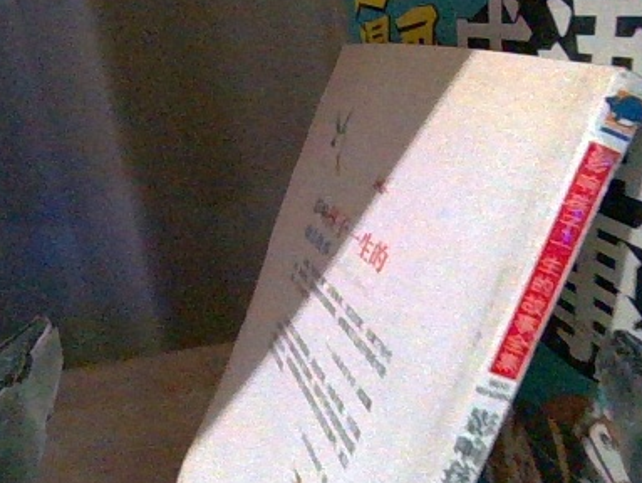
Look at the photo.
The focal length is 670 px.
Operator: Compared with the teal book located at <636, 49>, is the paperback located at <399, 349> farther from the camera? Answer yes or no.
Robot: yes
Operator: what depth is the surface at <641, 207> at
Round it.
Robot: approx. 14 centimetres
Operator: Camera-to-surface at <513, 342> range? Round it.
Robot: approx. 13 centimetres
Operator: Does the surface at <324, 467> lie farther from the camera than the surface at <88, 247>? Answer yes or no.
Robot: no
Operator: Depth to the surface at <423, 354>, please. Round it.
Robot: approx. 15 centimetres
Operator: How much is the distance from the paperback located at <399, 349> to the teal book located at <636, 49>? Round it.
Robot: approx. 8 centimetres
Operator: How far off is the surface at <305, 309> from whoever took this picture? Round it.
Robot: approx. 22 centimetres
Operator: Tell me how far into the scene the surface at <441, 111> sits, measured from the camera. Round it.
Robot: approx. 17 centimetres
